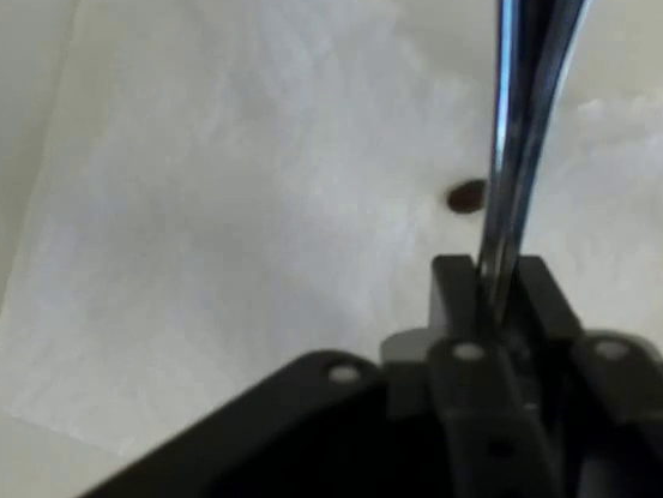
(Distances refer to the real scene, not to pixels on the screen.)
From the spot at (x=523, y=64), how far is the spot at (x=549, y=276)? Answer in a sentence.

It comes to 0.041 m.

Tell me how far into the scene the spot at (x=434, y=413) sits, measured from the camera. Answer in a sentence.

It's 0.110 m away.

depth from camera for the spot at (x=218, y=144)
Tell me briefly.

Roughly 0.220 m from the viewpoint.

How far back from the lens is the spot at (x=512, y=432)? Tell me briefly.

0.101 m from the camera.

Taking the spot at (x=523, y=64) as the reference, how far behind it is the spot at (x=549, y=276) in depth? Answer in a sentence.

My estimate is 0.022 m.

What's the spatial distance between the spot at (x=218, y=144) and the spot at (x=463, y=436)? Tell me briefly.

Best guess: 0.135 m.

